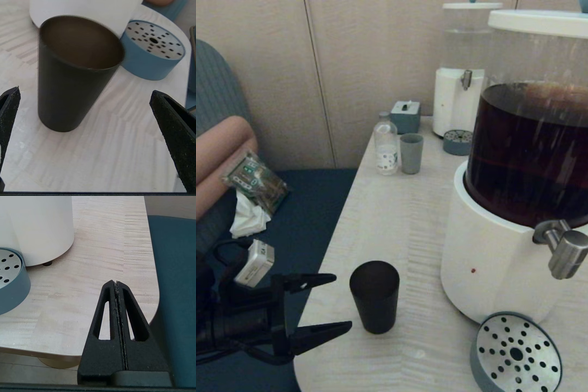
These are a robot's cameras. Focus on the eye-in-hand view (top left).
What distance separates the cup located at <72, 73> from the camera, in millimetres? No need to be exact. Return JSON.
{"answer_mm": 150}
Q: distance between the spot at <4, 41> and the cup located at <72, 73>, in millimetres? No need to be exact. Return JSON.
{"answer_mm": 229}
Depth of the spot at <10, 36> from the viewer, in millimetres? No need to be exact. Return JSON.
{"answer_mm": 316}
